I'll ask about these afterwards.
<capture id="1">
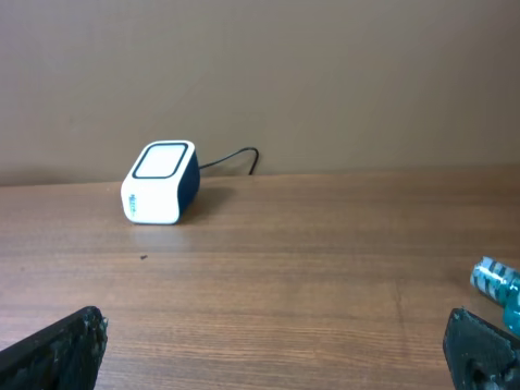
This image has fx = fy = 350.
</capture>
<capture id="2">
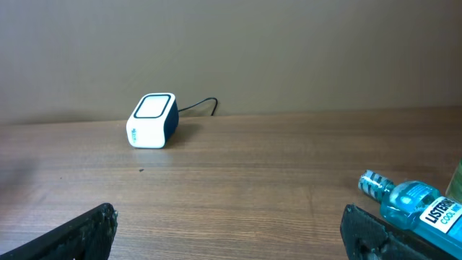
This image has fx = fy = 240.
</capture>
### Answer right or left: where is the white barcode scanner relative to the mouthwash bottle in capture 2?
left

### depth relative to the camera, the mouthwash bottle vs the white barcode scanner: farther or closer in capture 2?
closer

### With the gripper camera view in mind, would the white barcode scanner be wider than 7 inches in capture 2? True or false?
false

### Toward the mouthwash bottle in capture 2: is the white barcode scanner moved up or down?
down

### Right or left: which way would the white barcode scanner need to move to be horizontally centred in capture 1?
right

